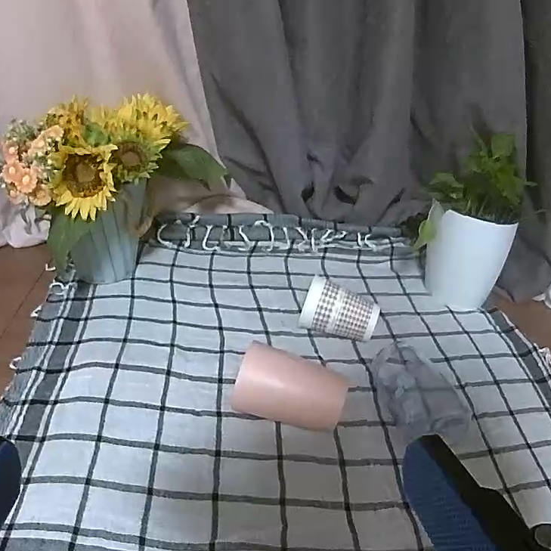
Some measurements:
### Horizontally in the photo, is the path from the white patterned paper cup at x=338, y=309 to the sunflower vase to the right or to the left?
left

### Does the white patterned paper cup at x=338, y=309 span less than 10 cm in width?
yep

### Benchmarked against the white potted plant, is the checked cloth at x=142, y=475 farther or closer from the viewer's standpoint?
closer

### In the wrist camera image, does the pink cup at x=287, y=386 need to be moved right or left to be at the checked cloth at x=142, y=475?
left

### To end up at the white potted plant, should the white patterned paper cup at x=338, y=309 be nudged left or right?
right

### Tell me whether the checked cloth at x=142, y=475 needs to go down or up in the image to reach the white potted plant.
up

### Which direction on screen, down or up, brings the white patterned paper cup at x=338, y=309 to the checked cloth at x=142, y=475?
down

